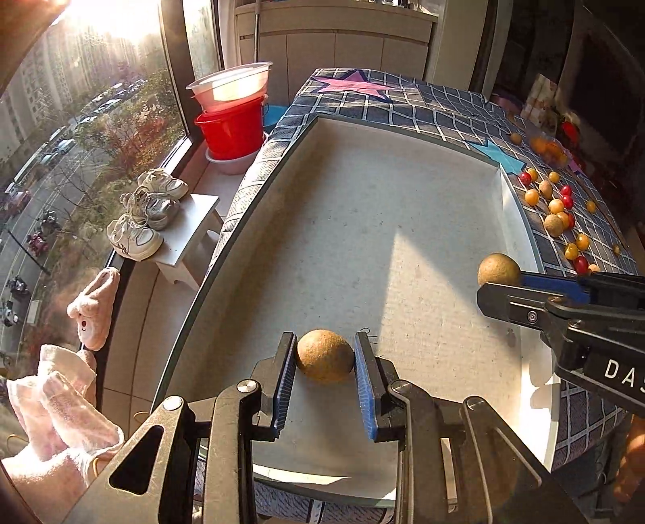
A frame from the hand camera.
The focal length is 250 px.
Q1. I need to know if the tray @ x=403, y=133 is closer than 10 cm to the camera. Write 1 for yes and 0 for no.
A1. 0

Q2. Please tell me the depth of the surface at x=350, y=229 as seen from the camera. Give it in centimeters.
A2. 17.8 cm

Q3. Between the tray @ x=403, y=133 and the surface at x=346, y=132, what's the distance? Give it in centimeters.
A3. 6.0 cm

